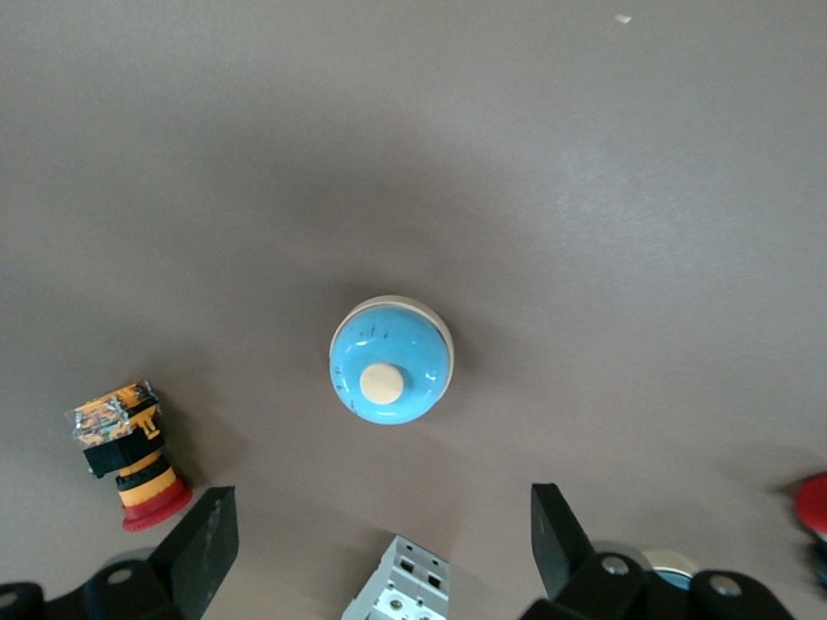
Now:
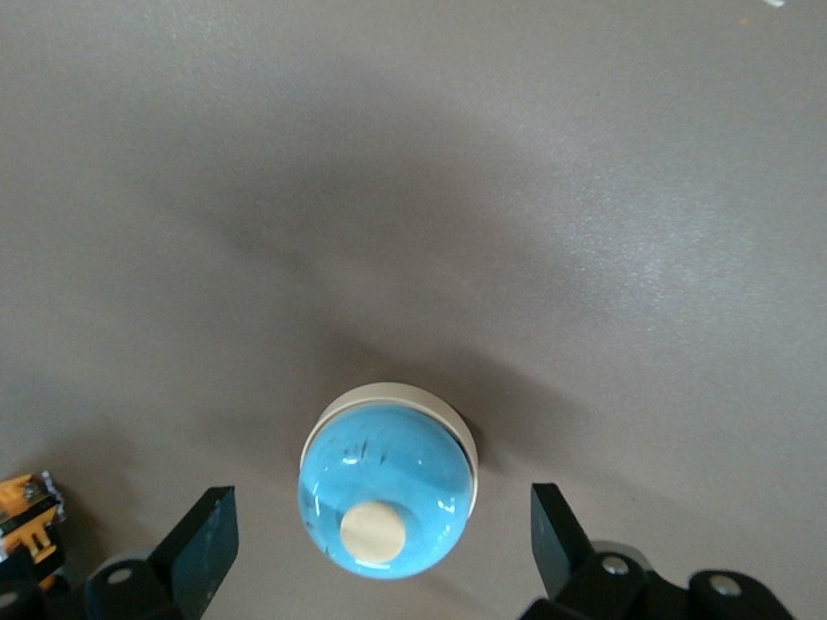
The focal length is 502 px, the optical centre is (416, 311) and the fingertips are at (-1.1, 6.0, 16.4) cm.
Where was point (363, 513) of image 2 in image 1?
[374, 369]
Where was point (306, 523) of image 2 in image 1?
[337, 387]
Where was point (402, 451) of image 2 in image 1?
[400, 333]
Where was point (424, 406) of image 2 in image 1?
[415, 307]
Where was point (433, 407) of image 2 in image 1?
[421, 309]
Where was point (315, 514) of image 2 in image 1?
[343, 378]
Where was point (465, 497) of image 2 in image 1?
[444, 372]
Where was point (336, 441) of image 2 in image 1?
[354, 329]
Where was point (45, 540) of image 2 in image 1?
[152, 426]
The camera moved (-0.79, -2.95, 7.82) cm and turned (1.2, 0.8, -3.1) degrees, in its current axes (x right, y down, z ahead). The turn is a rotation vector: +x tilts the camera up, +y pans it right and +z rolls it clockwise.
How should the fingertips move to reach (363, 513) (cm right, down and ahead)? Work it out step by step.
Match in image 1: (374, 369)
Lens distortion: small
Corrected for the turn = (374, 369) rotated by (-1.2, -0.8, 3.1) degrees = (363, 377)
Shift in y = 377 - 513 = -136 px
Pixels from centre = 377 - 311 = 66 px
Depth = (focal length × move down - pixels from centre × move ahead) / shift = (502 × (-2.95) - 66 × 7.82) / (-136) = (-1480.9 - 516.12) / (-136) = -1997.02 / (-136) = 14.7 cm
Right of the camera = (x - centre x) × depth / focal length = (363 - 416) × 14.7 / 502 = -1.6 cm
Down from the camera = (y - centre y) × depth / focal length = (513 - 311) × 14.7 / 502 = 5.9 cm
From the fingertips = (right, down, depth) - fingertips = (-1.6, 5.9, 14.7) - (-1.1, 6.0, 16.4) = (-0.5, -0.1, -1.7) cm
If I closed now, would that point be between the fingertips? yes
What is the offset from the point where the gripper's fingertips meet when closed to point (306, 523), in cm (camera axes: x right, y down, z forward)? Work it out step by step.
Match in image 1: (337, 387)
Lens distortion: small
Corrected for the turn = (337, 387) rotated by (-1.2, -0.8, 3.1) degrees = (325, 393)
Shift in y = 393 - 523 = -130 px
Pixels from centre = 393 - 311 = 82 px
Depth = (focal length × move down - pixels from centre × move ahead) / shift = (502 × (-2.95) - 82 × 7.82) / (-130) = (-1480.9 - 641.24) / (-130) = -2122.14 / (-130) = 16.3 cm
Right of the camera = (x - centre x) × depth / focal length = (306 - 416) × 16.3 / 502 = -3.6 cm
Down from the camera = (y - centre y) × depth / focal length = (523 - 311) × 16.3 / 502 = 6.9 cm
From the fingertips = (right, down, depth) - fingertips = (-3.6, 6.9, 16.3) - (-1.1, 6.0, 16.4) = (-2.5, 0.9, -0.1) cm
If I closed now, would that point be between the fingertips? maybe
